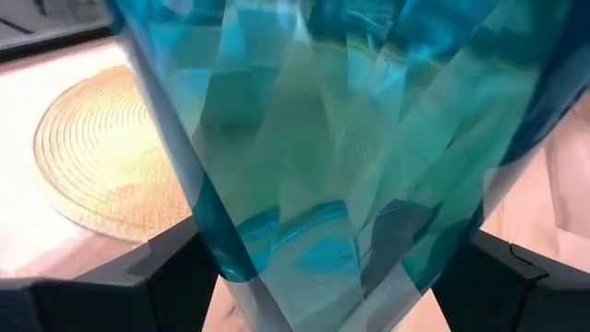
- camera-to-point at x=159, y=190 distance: 24.4 centimetres
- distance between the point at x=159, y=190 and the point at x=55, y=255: 7.8 centimetres
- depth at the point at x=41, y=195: 22.9 centimetres
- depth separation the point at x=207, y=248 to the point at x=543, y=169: 24.4 centimetres
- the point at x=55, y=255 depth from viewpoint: 19.2 centimetres
